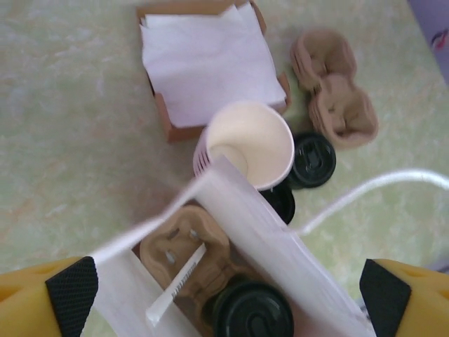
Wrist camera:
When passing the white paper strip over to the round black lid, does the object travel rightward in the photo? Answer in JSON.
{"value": "yes"}

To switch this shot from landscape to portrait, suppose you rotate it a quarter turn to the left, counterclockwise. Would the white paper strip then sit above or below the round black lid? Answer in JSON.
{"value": "below"}

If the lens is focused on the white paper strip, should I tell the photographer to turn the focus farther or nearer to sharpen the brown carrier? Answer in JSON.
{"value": "farther"}

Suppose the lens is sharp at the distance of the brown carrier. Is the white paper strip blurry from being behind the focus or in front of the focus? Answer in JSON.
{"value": "in front of the focus"}

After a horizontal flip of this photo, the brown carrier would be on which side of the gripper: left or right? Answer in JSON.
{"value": "right"}

